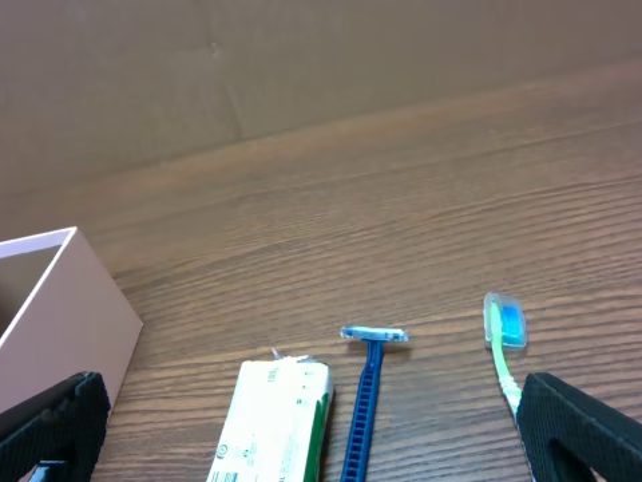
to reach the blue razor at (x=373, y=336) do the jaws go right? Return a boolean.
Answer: True
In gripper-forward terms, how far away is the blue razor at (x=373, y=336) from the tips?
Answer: 161 millimeters
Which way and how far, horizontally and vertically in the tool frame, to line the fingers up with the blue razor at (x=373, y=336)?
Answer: 43 millimeters to the right, then 105 millimeters down
